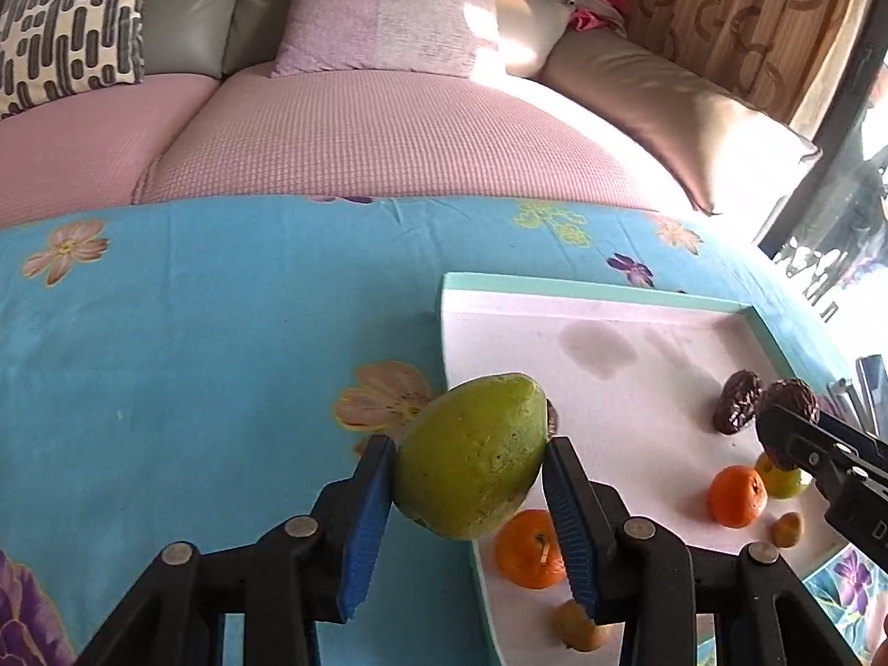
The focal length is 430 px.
Input: For the blue flowered cloth at (117, 384), the stationary target, which direction must the dark wrinkled fruit at (734, 409) be moved horizontally in the image?
Output: left
Input: I need to know whether the green fruit at (470, 456) is narrow enough for fingers that open to 20 millimetres. Is it? Reply YES or NO.
Output: NO
Input: If the green fruit at (470, 456) stays put, which way does the dark wrinkled fruit at (734, 409) go to reach it, right or left?
Output: left
Input: The green fruit at (470, 456) is fixed in place. Closer to the camera or farther from it: which way does the blue flowered cloth at (117, 384) have to go to reach it?
Output: closer
Input: For the dark wrinkled fruit at (734, 409) to reach the green fruit at (470, 456), which depth direction relative to the camera is needed: farther or closer?
Output: closer
